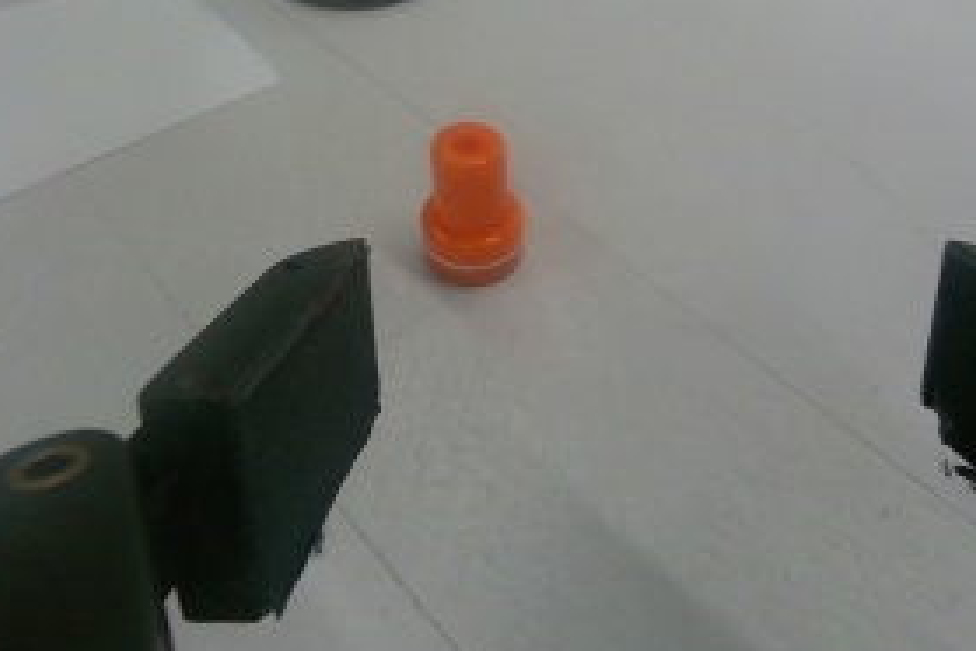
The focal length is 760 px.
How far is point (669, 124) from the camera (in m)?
0.248
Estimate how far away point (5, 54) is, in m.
0.254
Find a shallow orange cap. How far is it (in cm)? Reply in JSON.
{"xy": [474, 208], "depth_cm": 18.1}
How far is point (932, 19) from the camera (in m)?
0.305
